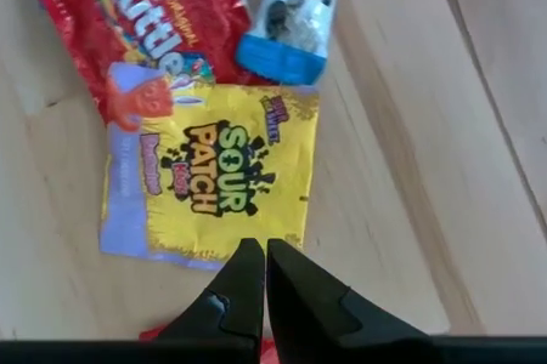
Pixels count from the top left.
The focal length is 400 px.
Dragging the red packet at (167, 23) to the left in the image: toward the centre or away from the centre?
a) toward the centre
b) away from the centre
b)
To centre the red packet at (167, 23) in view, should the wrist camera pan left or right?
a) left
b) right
a)
